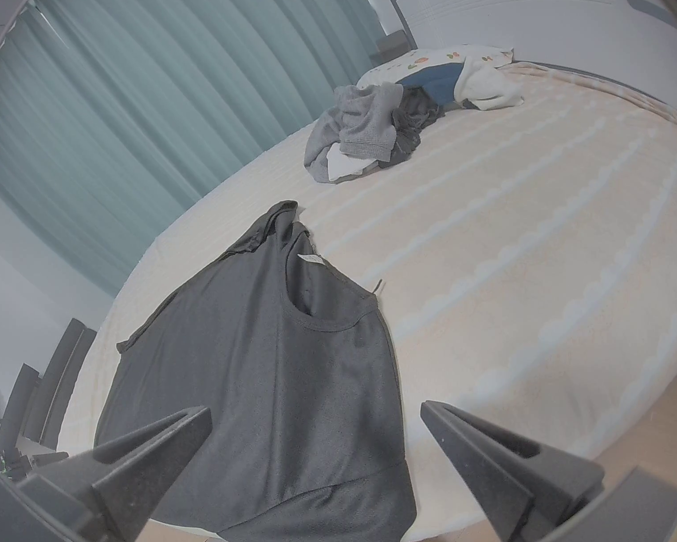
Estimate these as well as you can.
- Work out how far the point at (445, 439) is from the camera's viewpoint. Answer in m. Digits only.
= 0.071
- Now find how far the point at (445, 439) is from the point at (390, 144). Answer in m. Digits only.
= 0.401
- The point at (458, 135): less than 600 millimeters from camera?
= Yes.
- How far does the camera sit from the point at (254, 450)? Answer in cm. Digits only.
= 15.4
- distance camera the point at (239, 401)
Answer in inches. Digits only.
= 7.7
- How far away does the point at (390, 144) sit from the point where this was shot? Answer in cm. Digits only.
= 36.2
